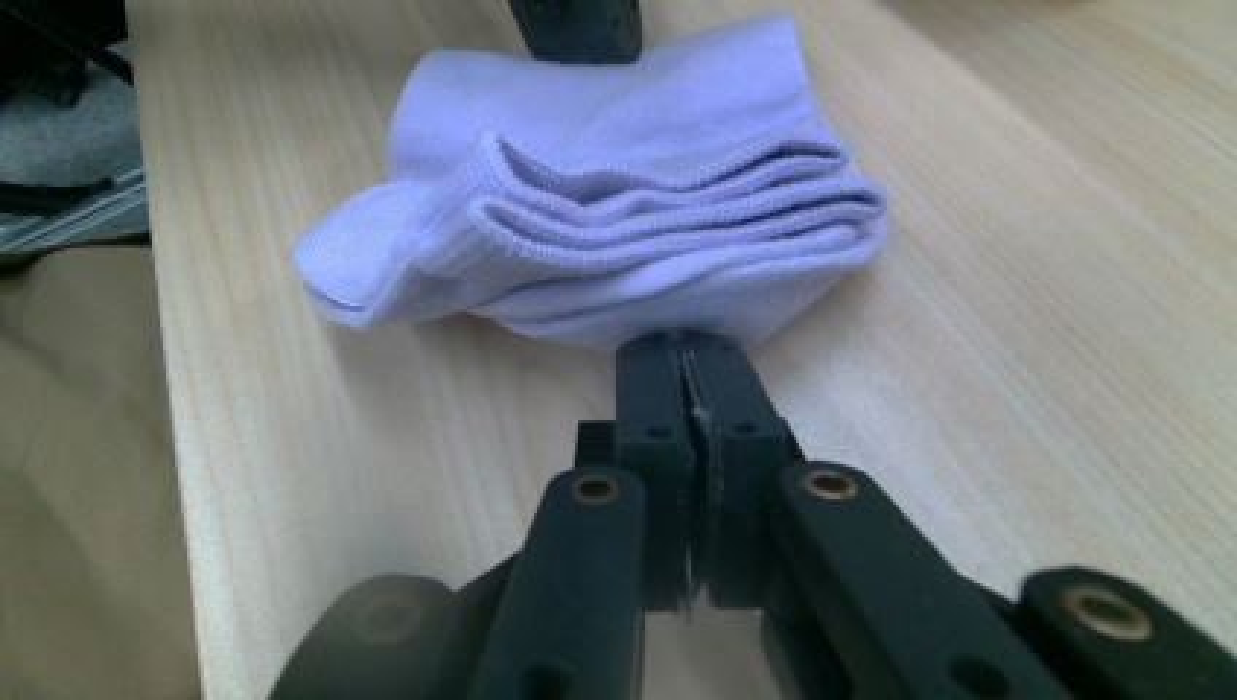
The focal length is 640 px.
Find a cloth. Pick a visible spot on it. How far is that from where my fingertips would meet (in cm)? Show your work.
Where the fingertips would meet: at (667, 386), depth ≈ 11.2 cm
Cloth: at (617, 202), depth ≈ 9.1 cm
Forward = object depth − fingertip depth = 9.1 − 11.2 = -2.1 cm
Right of the fingertips ≈ -0.9 cm
Down from the fingertips ≈ -2.8 cm
Total distance = √(forward² + right² + down²) = √((-2.1)² + (-0.9)² + (-2.8)²) = 3.6 cm
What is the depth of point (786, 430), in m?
0.076
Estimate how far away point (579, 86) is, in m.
0.137
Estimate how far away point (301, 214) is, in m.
0.151
